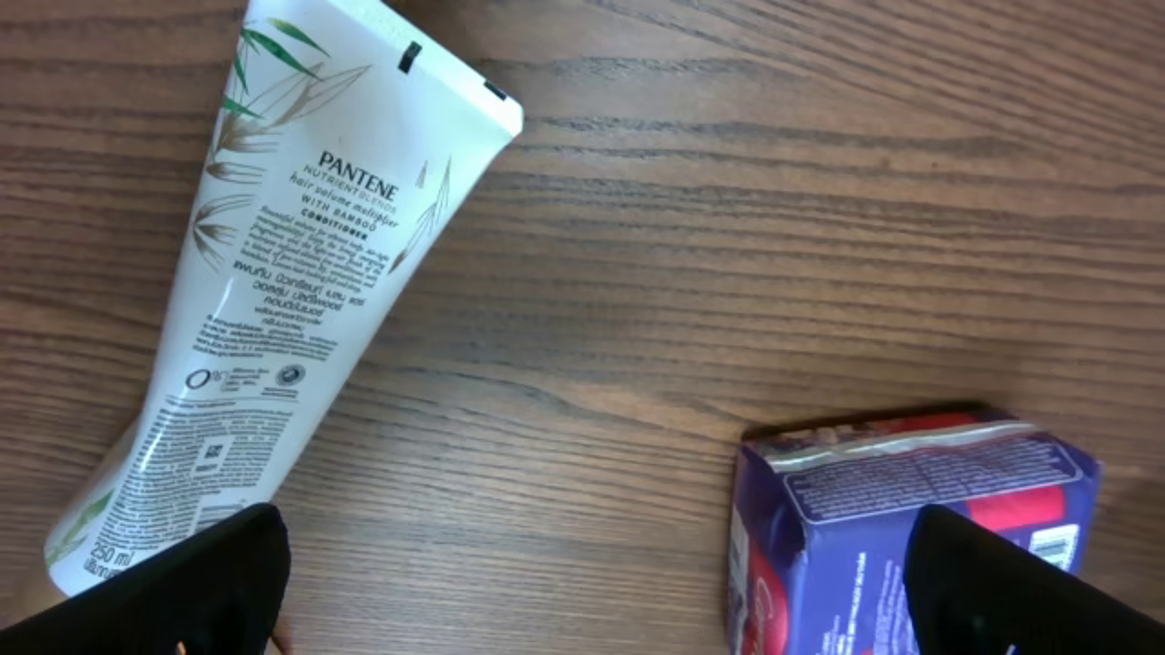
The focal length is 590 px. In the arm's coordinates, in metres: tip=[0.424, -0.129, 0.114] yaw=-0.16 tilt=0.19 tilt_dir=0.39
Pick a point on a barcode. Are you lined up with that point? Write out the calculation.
Barcode: pixel (1053, 543)
Spot straight below the gripper: (526, 306)
Error right in the image ~ 0.184 m
Error up in the image ~ -0.080 m
Image right, in the arm's axes = (cos(yaw), sin(yaw)) = (cos(-0.16), sin(-0.16)) = (0.987, -0.159)
Image up, in the arm's axes = (-sin(yaw), cos(yaw)) = (0.159, 0.987)
Move = error right * image right + error up * image up = 0.184 * (0.987, -0.159) + (-0.080) * (0.159, 0.987) = (0.169, -0.108) m
New position = tip + move = (0.424, -0.129) + (0.169, -0.108) = (0.593, -0.237) m
Distance to move = sqrt(0.169**2 + (-0.108)**2) = 0.201 m
Lined up (within 0.02 m)? 0.201 >= 0.02, so no
